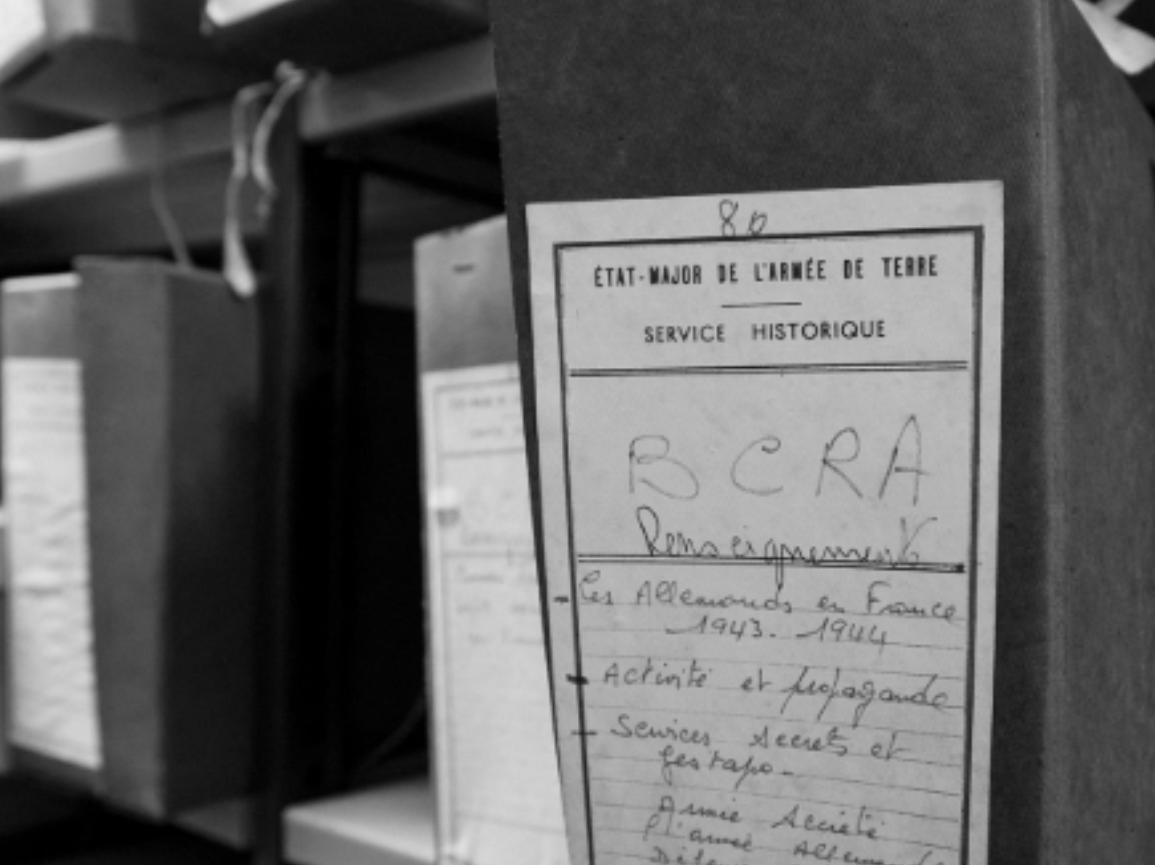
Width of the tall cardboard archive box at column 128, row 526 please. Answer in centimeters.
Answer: 13.8 centimeters
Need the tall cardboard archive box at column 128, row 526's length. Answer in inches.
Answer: 12.5 inches
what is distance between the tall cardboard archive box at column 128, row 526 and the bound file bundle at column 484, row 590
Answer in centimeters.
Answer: 25.0 centimeters
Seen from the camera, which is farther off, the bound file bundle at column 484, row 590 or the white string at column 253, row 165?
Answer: The white string
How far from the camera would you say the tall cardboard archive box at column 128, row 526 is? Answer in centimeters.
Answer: 80.5 centimeters
